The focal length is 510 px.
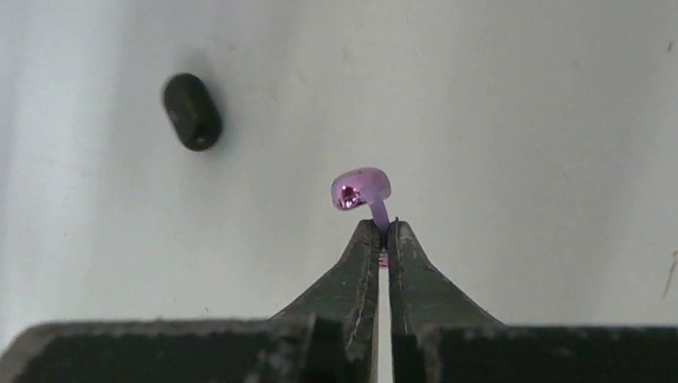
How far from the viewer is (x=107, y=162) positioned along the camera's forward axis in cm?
49.0

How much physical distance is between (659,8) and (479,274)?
0.181 meters

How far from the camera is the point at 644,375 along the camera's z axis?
31 millimetres

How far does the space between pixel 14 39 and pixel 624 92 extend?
0.592m

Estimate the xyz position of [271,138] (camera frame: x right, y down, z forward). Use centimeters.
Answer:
(-5.0, -4.0, 39.0)

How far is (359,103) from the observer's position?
1.148 feet

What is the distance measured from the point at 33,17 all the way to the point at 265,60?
312 mm

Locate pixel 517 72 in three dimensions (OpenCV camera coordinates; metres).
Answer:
(0.107, -0.071, 0.293)

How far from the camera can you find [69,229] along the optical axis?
523mm

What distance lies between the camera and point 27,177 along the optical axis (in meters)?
0.557

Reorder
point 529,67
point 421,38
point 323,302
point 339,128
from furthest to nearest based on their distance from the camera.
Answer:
point 339,128 > point 421,38 > point 529,67 > point 323,302

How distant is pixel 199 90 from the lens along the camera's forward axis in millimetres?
406

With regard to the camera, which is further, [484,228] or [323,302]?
[484,228]

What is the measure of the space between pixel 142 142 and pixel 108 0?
14.1 centimetres

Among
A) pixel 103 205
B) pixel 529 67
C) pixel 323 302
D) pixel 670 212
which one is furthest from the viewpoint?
pixel 103 205

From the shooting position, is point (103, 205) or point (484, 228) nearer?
point (484, 228)

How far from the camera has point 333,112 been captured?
1.184 feet

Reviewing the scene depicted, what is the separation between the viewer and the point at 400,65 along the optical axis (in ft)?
1.090

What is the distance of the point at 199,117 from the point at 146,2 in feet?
0.459

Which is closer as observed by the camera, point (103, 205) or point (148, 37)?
point (148, 37)

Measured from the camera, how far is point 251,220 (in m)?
0.402

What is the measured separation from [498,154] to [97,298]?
1.311 ft

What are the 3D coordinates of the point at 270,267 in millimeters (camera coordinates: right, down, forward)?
(-51, 58, 395)
